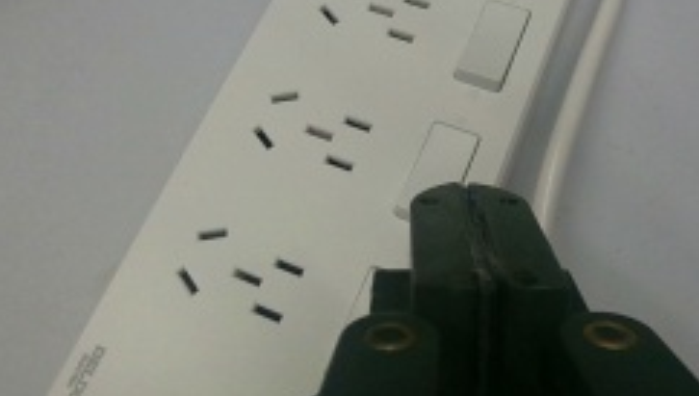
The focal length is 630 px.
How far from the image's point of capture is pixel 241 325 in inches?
6.28

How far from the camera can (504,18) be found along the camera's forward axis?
0.179 m

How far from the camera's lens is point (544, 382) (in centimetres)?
7.4

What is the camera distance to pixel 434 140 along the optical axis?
0.168m

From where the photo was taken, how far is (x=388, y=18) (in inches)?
7.31

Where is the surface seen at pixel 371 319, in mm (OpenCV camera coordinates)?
(3, 14, 75)

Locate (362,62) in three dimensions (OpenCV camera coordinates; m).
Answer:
(0.004, -0.039, 0.181)

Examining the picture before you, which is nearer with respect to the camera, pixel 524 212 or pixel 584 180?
pixel 524 212

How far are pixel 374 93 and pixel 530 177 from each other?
0.053m

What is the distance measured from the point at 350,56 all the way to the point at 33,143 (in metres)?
0.114

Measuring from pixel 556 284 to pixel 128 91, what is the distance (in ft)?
0.601

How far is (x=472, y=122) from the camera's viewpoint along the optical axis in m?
0.169

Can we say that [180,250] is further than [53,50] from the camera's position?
No

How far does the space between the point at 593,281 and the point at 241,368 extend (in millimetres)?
98

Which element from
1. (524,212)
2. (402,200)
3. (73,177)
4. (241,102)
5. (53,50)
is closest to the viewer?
(524,212)

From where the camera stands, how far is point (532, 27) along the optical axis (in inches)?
6.98

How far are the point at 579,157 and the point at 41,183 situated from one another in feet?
0.561

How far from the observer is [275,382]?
0.502ft

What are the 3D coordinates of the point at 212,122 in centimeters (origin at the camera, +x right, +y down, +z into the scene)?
(-3.8, -2.1, 18.2)

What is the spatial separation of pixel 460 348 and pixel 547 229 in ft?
0.302

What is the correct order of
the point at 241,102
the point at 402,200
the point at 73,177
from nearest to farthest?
the point at 402,200 < the point at 241,102 < the point at 73,177

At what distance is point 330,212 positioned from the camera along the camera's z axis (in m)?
0.165

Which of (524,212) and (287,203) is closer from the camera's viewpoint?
(524,212)
